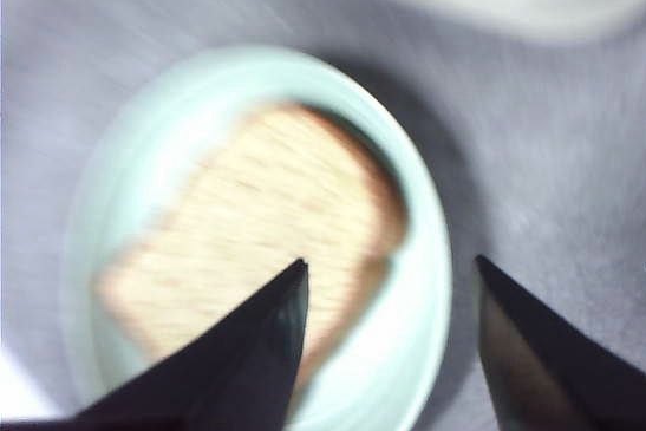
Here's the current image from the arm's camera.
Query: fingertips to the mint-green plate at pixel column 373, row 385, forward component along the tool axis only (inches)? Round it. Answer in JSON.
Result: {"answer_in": 3}
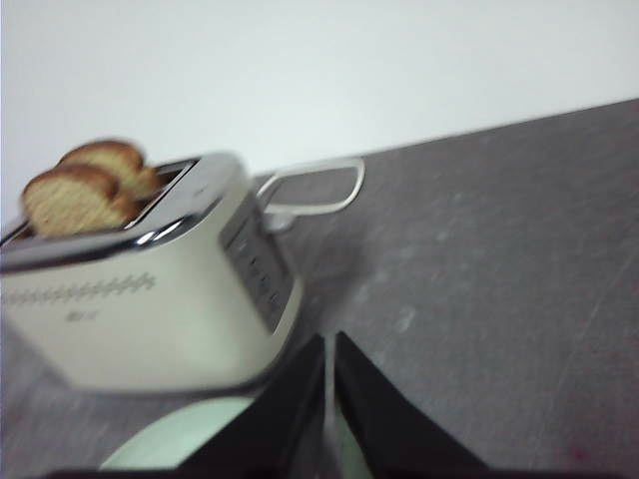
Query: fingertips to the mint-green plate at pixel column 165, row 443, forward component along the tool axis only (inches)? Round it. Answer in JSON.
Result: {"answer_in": 7}
